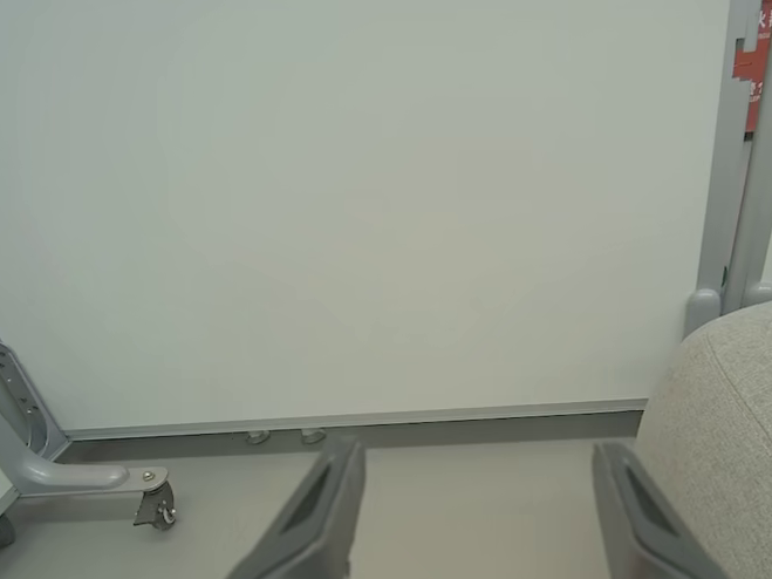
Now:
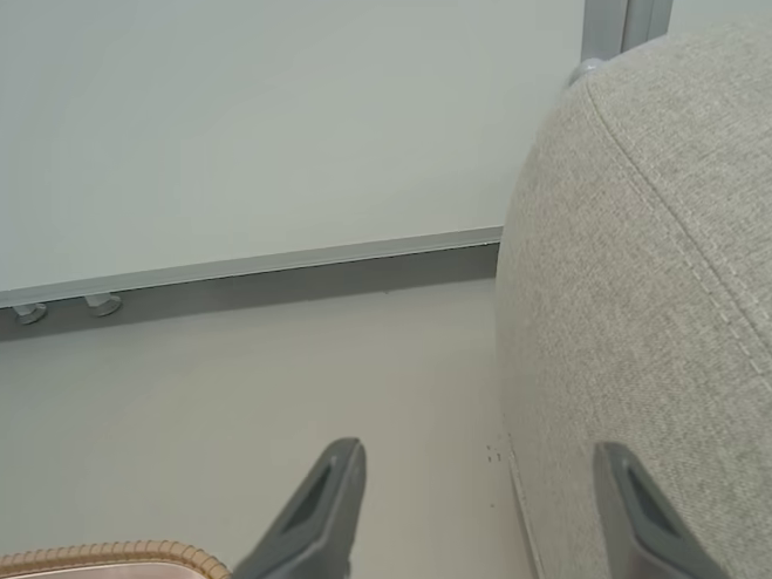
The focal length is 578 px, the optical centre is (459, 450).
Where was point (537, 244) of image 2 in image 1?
[674, 430]
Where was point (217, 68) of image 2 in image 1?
[439, 289]
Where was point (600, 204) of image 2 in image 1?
[717, 413]
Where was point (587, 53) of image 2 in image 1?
[700, 284]
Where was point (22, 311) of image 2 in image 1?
[253, 434]
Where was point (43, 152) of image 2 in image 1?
[310, 334]
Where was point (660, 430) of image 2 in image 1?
[752, 542]
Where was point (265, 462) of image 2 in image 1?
[435, 564]
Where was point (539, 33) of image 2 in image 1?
[666, 272]
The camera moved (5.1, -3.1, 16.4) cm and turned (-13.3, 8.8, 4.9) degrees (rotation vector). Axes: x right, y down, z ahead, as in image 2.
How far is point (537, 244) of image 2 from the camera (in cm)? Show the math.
Match in image 1: (674, 430)
Lens distortion: small
Without the rotation = (674, 430) rotated by (13.3, -8.8, -4.9) degrees = (575, 281)
Parallax in x = 575 - 537 = 38 px
Pixels from centre = 575 - 459 = 116 px
Depth = (focal length * move right - pixels from centre * move ahead) / parallax = (578 * 5.1 - 116 * 16.4) / 38 = (2947.8 - 1902.4) / 38 = 1045.4 / 38 = 27.5 cm
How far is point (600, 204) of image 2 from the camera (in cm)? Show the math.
Match in image 1: (717, 413)
Lens distortion: small
Without the rotation = (717, 413) rotated by (13.3, -8.8, -4.9) degrees = (616, 261)
Parallax in y = 261 - 204 = 57 px
Pixels from centre = 261 - 450 = -189 px
Depth = (focal length * move down - pixels from centre * move ahead) / parallax = (578 * (-3.1) - (-189) * 16.4) / 57 = (-1791.8 - (-3099.6)) / 57 = 1307.8 / 57 = 22.9 cm
